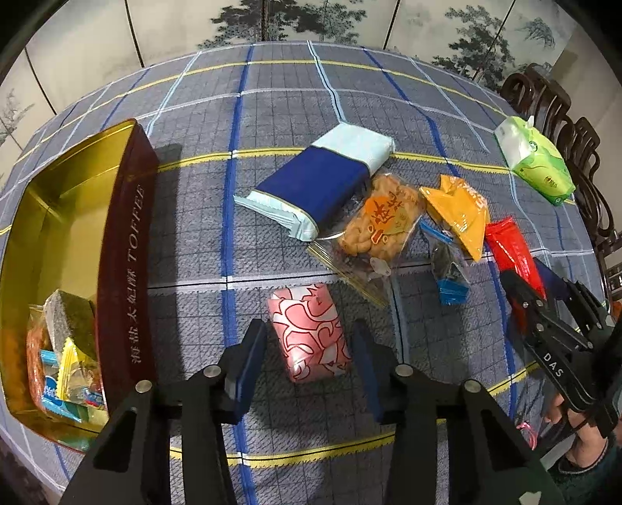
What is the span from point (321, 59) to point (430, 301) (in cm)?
36.5

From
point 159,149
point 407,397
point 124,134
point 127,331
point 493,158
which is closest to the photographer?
point 407,397

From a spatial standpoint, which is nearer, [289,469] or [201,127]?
[289,469]

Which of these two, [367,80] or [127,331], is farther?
[367,80]

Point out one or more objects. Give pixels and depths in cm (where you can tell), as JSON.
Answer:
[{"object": "bench", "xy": [581, 155]}, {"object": "pink packet", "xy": [309, 332], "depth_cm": 11.1}]

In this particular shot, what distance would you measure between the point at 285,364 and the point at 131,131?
19.3 centimetres

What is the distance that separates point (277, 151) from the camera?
18.1 cm

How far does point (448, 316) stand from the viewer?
144 mm

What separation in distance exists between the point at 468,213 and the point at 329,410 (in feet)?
0.534

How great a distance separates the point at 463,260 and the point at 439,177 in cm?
8.4

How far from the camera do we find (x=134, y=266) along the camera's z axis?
0.119m

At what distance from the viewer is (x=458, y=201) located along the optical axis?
0.483ft

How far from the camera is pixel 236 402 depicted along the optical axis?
2.60 inches

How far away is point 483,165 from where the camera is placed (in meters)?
0.206

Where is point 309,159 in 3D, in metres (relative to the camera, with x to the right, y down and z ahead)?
(0.000, -0.074, 0.158)

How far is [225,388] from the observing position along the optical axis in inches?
2.77

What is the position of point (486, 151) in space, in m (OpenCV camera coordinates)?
(0.231, -0.147, 0.224)

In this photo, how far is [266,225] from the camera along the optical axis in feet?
0.510
